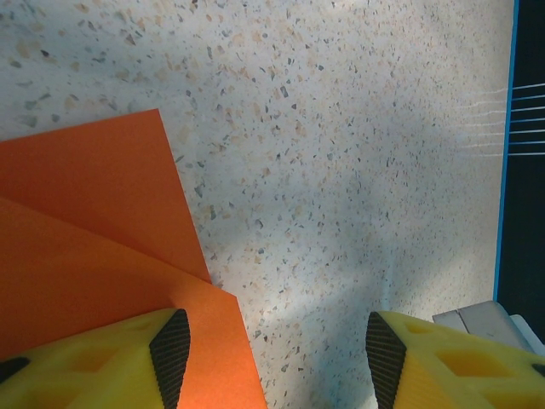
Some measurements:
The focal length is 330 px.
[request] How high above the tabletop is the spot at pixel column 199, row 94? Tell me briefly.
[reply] Its height is 0 mm.
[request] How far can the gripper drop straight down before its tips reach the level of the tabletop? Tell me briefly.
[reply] The drop is 27 mm.
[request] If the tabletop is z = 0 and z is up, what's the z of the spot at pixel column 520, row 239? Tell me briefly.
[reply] It's 20 mm up.
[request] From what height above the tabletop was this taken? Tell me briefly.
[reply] The camera is at 87 mm.
